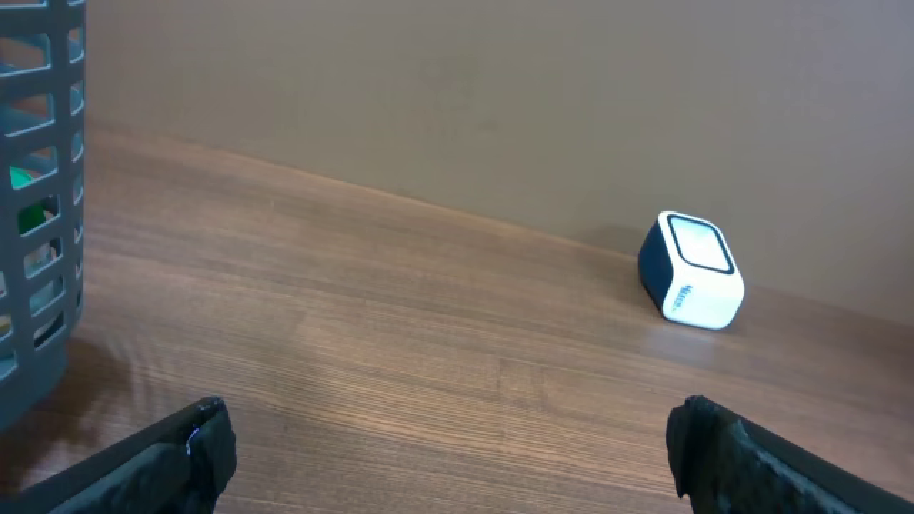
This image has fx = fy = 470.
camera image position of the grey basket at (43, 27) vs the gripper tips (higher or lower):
Higher.
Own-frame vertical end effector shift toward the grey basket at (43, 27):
Up.
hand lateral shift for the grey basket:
Left 162mm.
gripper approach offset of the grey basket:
130mm.
